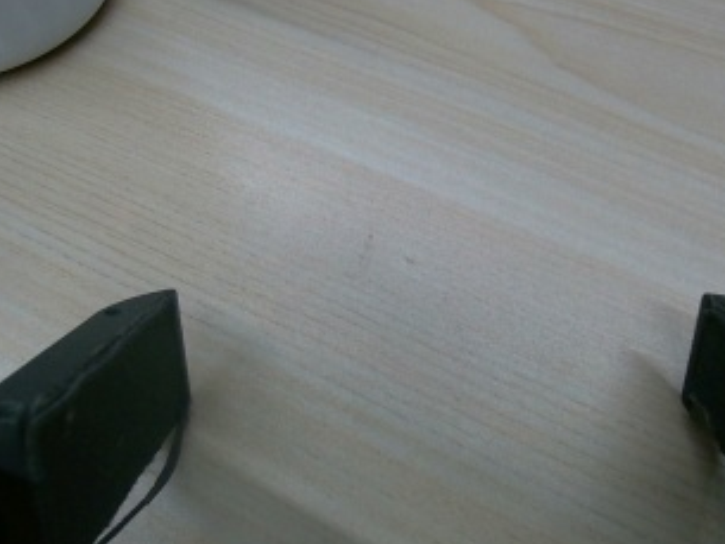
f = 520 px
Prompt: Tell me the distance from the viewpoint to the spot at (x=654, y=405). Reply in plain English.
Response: 0.094 m or so.

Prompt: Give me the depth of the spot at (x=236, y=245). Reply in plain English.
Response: Estimated at 0.114 m.

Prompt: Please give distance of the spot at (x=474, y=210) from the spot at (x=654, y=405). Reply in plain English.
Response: I'd say 0.053 m.

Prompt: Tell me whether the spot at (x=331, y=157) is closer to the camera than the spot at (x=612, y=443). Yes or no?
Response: No

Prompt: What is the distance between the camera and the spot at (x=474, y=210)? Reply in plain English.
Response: It's 0.115 m away.

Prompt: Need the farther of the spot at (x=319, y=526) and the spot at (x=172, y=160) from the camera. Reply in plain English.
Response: The spot at (x=172, y=160) sits farther back.

